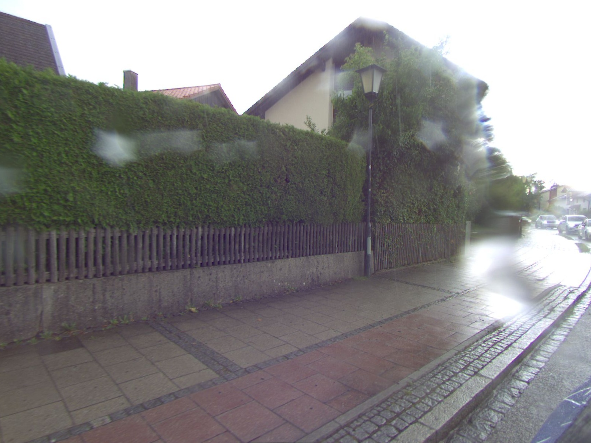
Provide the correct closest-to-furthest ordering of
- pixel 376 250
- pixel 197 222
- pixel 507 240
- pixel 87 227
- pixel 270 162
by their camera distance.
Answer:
pixel 87 227
pixel 197 222
pixel 270 162
pixel 376 250
pixel 507 240

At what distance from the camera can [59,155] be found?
11.9ft

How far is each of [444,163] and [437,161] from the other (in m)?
0.59

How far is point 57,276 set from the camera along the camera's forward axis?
12.2ft

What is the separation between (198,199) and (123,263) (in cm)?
120

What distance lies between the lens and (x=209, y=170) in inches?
193

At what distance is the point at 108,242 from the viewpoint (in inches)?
160

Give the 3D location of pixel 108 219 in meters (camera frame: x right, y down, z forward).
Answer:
(-2.10, -0.02, 4.05)

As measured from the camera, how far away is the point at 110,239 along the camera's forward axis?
4.11 m

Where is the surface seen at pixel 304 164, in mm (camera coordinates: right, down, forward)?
(144, -911, 6111)

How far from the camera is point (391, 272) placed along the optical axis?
313 inches

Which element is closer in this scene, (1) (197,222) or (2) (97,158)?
(2) (97,158)

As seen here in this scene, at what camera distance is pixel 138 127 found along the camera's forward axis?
13.9 ft

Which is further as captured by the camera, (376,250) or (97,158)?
(376,250)

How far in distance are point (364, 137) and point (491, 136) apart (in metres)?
4.58

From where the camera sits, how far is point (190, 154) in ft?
15.5

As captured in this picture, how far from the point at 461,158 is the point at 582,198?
74843 millimetres

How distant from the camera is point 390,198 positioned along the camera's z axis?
8.29m

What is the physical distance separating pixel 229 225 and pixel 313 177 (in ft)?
5.90

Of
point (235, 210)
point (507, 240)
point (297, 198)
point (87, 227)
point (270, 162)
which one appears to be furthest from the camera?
point (507, 240)

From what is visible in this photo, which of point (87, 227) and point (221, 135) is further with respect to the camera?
point (221, 135)

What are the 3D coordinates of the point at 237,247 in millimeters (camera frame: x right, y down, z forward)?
(-848, 362, 5342)

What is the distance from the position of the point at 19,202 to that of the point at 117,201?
920 millimetres
